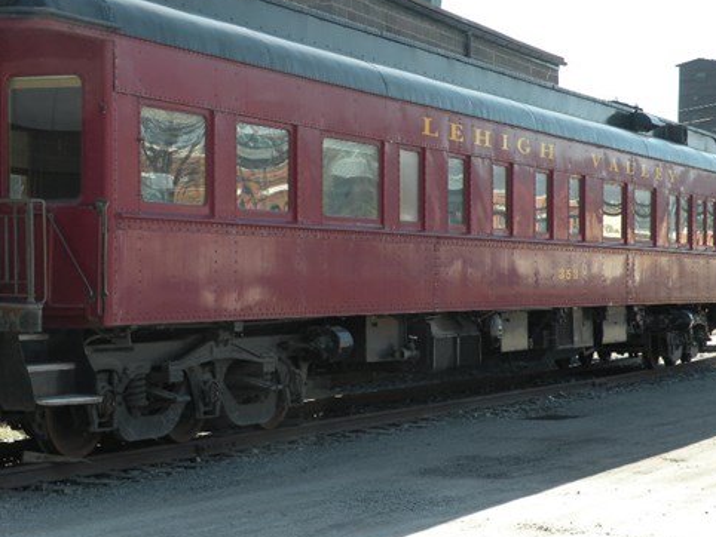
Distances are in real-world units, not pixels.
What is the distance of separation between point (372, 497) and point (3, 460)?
3.24 m

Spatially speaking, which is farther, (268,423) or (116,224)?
(268,423)

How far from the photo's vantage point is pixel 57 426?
944cm

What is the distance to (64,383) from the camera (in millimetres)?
9001

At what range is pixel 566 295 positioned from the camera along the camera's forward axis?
15955 mm

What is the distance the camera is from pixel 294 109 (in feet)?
35.8

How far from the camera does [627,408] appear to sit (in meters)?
14.4

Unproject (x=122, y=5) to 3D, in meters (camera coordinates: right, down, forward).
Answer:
(-1.69, -1.89, 9.15)

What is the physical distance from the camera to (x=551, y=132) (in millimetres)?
15600

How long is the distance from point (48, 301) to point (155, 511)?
1815 mm

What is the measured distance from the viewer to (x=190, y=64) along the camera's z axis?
9.71 metres

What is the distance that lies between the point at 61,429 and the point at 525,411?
20.3 feet

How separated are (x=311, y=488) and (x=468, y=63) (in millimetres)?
7113

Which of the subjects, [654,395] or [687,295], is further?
[687,295]

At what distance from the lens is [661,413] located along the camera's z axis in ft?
45.7

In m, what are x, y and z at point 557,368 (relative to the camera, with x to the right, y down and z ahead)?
(3.13, 1.57, 20.10)

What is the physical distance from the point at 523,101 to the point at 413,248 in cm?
405

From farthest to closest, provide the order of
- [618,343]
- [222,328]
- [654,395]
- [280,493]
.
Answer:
[618,343], [654,395], [222,328], [280,493]

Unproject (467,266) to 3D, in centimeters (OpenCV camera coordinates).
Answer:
(116, -2, 1367)

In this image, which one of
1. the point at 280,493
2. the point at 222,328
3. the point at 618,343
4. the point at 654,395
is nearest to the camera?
the point at 280,493

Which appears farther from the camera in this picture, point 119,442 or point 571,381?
point 571,381

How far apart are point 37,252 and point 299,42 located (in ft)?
12.5

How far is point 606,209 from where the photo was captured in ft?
55.7
